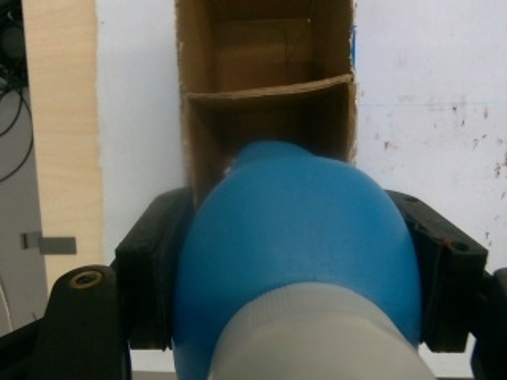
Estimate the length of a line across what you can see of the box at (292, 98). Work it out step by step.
Real size ≈ 9.6 cm
Edges: (182, 101), (353, 97)
Apparent size = sqrt((353 - 182)^2 + (101 - 97)^2) = 171 px
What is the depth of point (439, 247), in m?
0.08
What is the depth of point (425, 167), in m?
0.35
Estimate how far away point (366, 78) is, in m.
0.35
